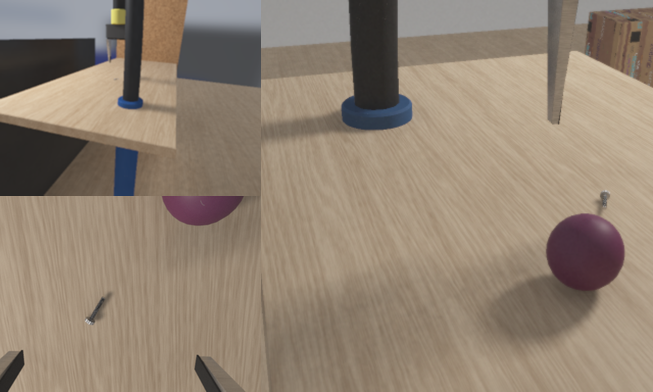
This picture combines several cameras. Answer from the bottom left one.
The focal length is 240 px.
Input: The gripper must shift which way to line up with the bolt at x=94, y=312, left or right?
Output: Left.
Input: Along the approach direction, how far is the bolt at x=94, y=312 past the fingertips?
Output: 3.2 inches.
